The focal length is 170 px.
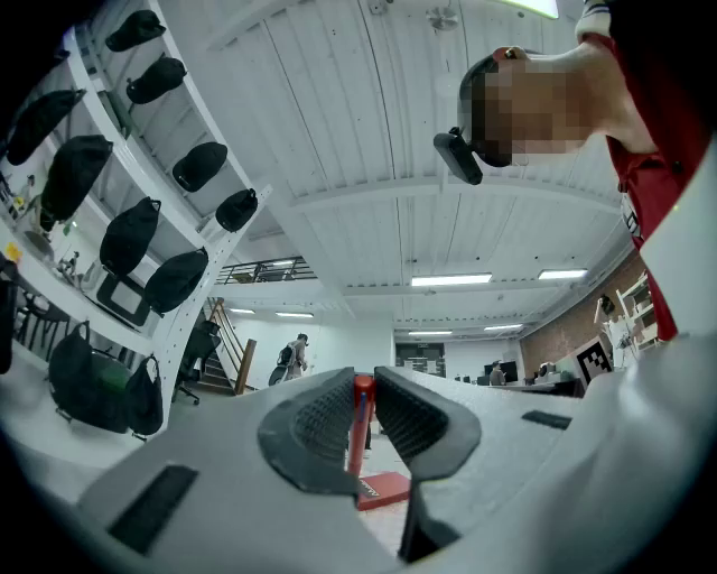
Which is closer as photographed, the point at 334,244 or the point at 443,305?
the point at 334,244

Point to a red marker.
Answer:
[359,432]

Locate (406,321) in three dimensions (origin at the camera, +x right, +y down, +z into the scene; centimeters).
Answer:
(136.6, 105.6, 485.5)

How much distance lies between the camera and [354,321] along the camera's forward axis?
4412mm

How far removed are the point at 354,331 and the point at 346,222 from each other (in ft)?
9.598

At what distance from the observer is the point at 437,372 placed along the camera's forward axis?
205.46 inches

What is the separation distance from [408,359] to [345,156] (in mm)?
6007

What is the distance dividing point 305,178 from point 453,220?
185.4 cm

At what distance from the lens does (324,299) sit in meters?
3.921

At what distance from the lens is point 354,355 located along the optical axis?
3.947m

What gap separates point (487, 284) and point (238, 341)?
5.644 m

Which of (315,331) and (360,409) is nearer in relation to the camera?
(360,409)

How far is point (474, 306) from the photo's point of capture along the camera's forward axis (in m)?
3.781

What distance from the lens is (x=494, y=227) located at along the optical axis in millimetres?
1872

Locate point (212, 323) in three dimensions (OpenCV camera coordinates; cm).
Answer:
(-194.0, 50.0, 179.1)

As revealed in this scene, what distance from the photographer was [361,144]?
1331 mm

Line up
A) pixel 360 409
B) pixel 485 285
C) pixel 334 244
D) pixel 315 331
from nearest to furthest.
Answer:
pixel 360 409 → pixel 334 244 → pixel 485 285 → pixel 315 331

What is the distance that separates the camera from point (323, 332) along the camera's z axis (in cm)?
435.3
